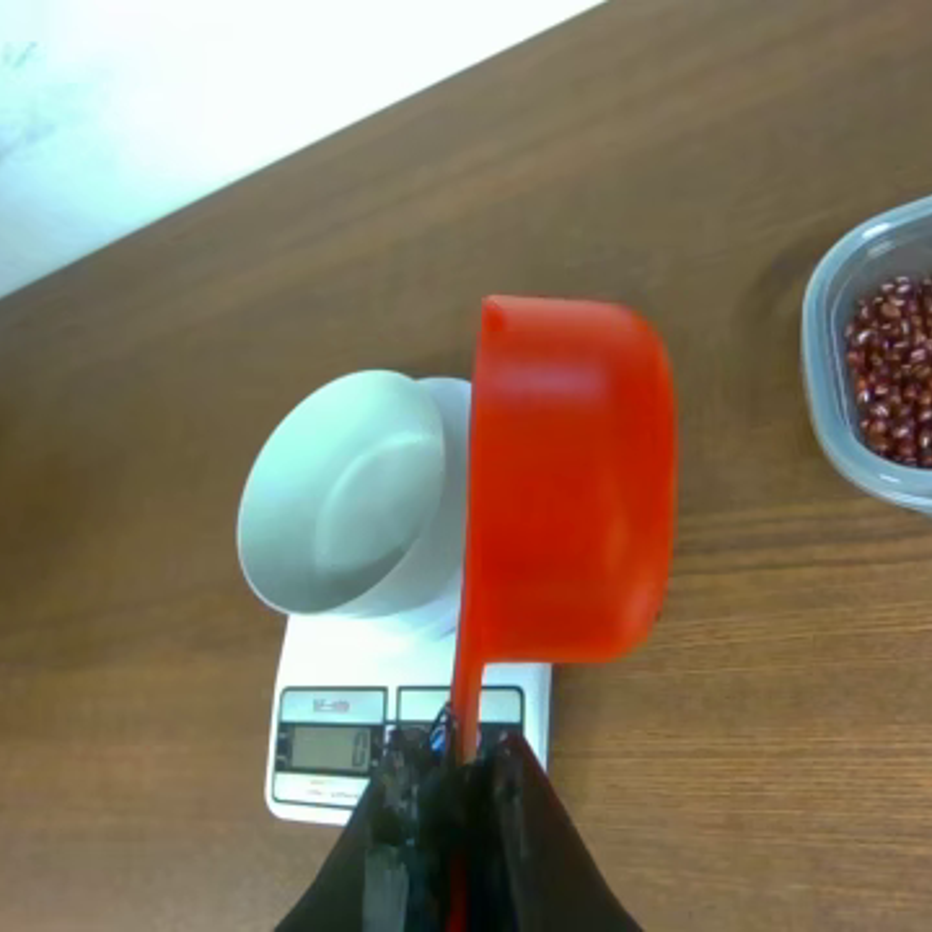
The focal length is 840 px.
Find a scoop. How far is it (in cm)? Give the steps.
Pixel: (570, 384)
Opposite edges: (470, 526), (669, 540)
Span in pixels = √((669 - 470)² + (540 - 526)²) = 199 px
True span ≈ 2.4 cm
Distance from the camera = focal length × true span / span in pixels = 840 × 2.4 / 199 = 10.1 cm
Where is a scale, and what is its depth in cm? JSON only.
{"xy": [363, 676], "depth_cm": 40.9}
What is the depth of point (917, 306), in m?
0.315
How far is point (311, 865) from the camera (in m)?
0.407
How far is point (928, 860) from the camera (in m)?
0.281
